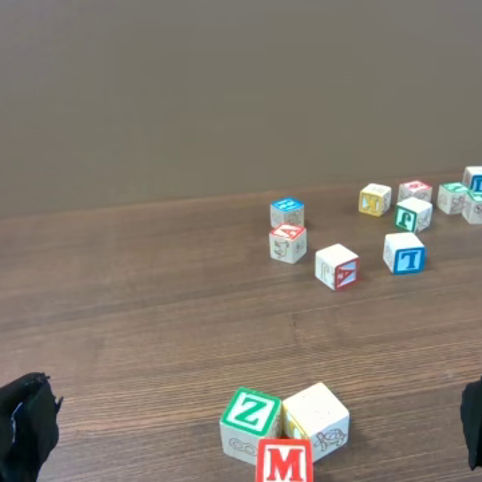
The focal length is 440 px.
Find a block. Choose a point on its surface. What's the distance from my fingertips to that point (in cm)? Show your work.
Where the fingertips would meet: pixel (263, 395), depth ≈ 9.5 cm
Block: pixel (315, 413), depth ≈ 25.9 cm
Forward = object depth - fingertip depth = 25.9 - 9.5 = 16.4 cm
Right of the fingertips ≈ 2.9 cm
Down from the fingertips ≈ 6.8 cm
Total distance = sqrt(forward^2 + right^2 + down^2) = sqrt(16.4^2 + 2.9^2 + 6.8^2) = 18.0 cm
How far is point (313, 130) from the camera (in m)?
0.596
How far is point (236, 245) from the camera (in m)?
0.493
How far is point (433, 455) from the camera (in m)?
0.263
